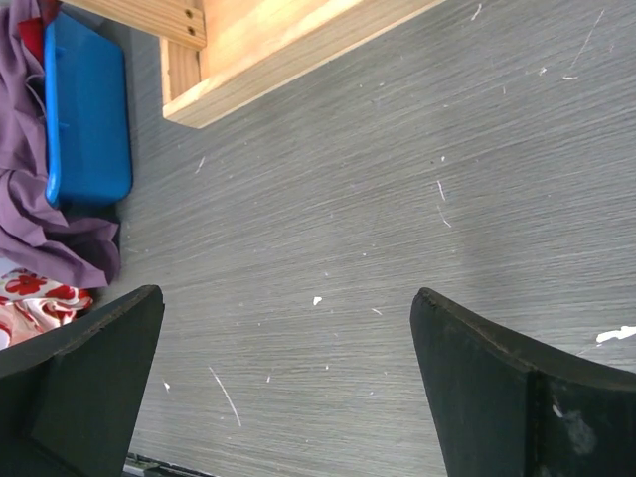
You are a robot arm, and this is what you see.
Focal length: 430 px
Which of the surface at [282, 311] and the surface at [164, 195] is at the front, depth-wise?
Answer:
In the comparison between the surface at [282, 311] and the surface at [164, 195], the closer to the camera is the surface at [282, 311].
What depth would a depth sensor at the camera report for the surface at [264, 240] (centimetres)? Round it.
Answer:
The surface at [264, 240] is at a depth of 46 centimetres.
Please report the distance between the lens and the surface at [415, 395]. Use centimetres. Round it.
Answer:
The camera sees the surface at [415, 395] at a depth of 35 centimetres.
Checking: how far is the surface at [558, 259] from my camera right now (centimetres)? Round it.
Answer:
The range from the camera to the surface at [558, 259] is 29 centimetres.
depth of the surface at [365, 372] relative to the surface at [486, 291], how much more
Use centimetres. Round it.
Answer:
The depth of the surface at [365, 372] exceeds that of the surface at [486, 291] by 6 centimetres.
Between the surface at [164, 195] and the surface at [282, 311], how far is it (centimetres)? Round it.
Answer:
The estimated distance from the surface at [164, 195] to the surface at [282, 311] is 26 centimetres.
